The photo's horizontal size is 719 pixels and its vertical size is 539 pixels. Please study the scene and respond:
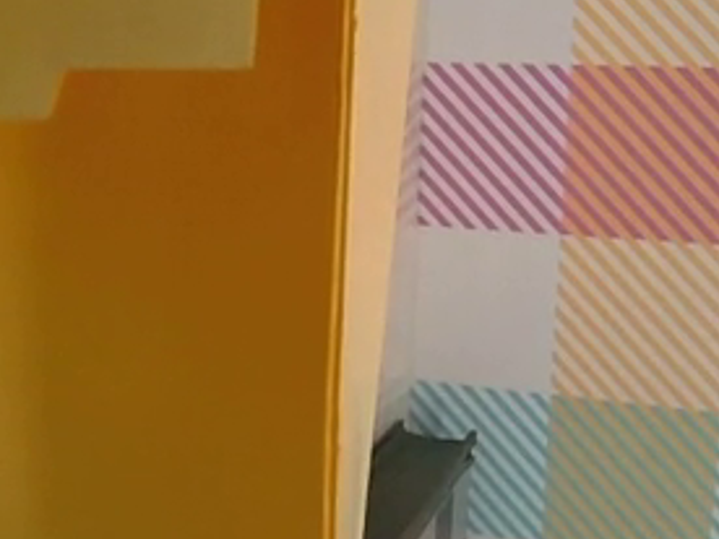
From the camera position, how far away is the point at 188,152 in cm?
11.9

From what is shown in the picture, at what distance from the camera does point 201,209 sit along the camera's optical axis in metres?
0.120

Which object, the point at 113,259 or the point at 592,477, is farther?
the point at 592,477

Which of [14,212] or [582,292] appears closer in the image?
[14,212]

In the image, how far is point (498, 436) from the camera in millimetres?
574

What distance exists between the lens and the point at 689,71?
0.511 meters

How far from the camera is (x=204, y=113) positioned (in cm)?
11.8

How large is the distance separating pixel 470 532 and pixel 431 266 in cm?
15.5

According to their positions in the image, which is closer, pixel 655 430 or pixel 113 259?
pixel 113 259

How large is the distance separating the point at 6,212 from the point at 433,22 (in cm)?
44.5

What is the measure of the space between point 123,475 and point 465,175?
0.445 metres

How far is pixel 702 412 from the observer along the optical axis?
0.540 metres

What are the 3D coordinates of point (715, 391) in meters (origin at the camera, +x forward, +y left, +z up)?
(0.536, -0.183, -0.063)

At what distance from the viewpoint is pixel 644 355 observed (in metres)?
0.543

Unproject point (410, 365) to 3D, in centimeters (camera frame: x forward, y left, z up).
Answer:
(57.1, -2.8, -5.3)

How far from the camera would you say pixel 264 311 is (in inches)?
4.69

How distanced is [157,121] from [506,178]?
440 mm
